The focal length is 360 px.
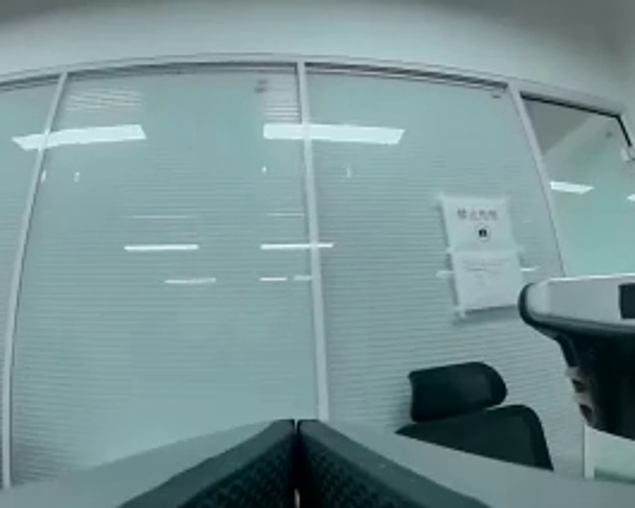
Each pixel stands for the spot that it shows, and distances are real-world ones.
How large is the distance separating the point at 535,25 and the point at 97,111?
2677mm

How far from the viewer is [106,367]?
3.713ft

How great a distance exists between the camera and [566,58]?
1.962 meters

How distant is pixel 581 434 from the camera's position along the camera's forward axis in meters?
1.330

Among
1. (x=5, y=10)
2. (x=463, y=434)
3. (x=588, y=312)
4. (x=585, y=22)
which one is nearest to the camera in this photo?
(x=588, y=312)

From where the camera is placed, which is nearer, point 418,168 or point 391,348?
point 391,348

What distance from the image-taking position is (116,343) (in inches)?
45.71

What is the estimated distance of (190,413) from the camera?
113.8 centimetres

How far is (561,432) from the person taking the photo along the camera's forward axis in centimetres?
132.1

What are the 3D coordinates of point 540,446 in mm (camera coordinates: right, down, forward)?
(774, 664, 1069)

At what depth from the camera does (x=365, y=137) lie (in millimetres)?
1544

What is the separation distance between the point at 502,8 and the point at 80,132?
2.575 metres

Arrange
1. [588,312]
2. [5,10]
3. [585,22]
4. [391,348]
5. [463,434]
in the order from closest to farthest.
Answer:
[588,312] < [463,434] < [391,348] < [5,10] < [585,22]

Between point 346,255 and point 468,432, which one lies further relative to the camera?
point 346,255

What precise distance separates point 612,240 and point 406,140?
126.6cm

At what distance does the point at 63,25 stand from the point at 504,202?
8.027 feet

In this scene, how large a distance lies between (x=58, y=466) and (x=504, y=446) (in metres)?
1.546

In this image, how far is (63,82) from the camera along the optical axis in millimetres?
1403

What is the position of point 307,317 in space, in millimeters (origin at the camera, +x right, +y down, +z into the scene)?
(-34, 230, 1293)

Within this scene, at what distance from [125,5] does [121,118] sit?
798 millimetres

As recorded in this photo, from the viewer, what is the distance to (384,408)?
124.7 cm

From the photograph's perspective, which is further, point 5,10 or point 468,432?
point 5,10

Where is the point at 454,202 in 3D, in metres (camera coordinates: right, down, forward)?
(0.594, -0.222, 1.522)
